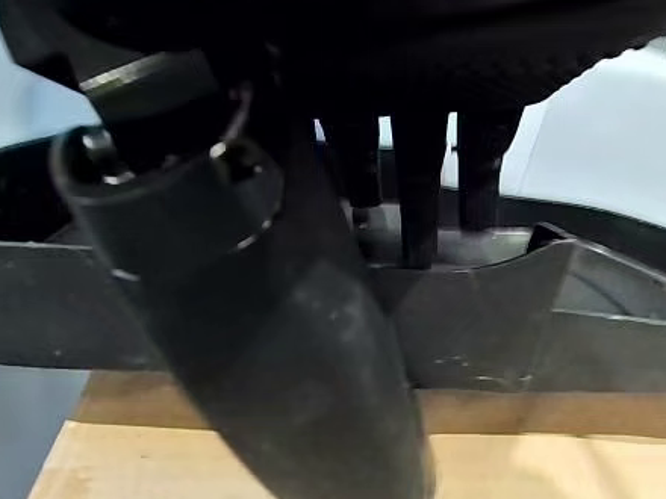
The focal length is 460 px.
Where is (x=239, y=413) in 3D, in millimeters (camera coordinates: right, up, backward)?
(-14, -25, -70)

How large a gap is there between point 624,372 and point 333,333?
8.9 cm

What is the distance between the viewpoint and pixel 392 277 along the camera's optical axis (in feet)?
0.307

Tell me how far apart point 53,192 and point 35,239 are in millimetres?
19

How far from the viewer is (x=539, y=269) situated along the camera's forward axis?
0.319ft

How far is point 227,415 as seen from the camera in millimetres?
70

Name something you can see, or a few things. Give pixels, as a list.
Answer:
- black tray (624, 336)

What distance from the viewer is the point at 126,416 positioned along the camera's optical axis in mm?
147

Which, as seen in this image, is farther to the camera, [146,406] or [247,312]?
[146,406]

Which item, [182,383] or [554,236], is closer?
[182,383]

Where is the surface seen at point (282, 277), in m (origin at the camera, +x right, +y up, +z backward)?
(-0.007, -0.004, -0.062)

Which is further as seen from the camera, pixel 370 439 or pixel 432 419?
pixel 432 419

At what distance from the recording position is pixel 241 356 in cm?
6.5

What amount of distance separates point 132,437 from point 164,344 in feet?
0.295

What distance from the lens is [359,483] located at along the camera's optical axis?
8.5cm

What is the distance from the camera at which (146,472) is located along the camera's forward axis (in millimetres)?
127

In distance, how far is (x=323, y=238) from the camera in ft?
0.213
